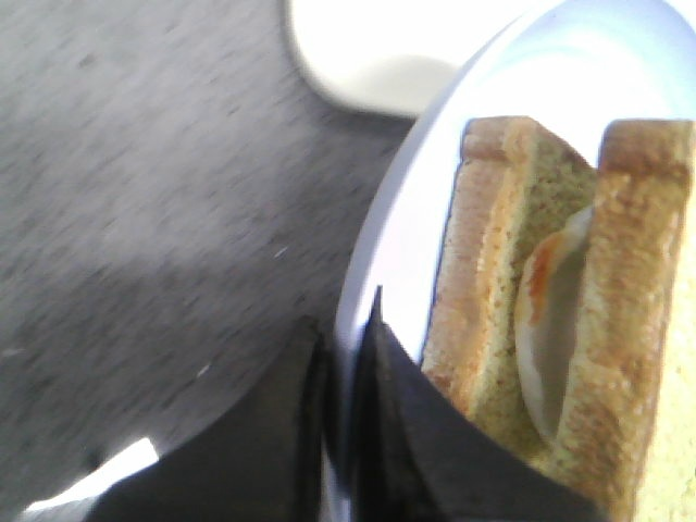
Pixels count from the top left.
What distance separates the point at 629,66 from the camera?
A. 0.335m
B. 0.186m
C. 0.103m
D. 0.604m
B
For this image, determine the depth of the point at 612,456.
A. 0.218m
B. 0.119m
B
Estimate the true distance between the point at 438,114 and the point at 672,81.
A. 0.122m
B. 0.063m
A
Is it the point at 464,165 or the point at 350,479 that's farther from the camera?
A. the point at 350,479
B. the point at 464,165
B
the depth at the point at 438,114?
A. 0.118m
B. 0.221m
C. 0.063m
A
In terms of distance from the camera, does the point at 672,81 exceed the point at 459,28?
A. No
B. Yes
A
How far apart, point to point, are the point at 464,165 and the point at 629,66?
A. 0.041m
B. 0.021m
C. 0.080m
C
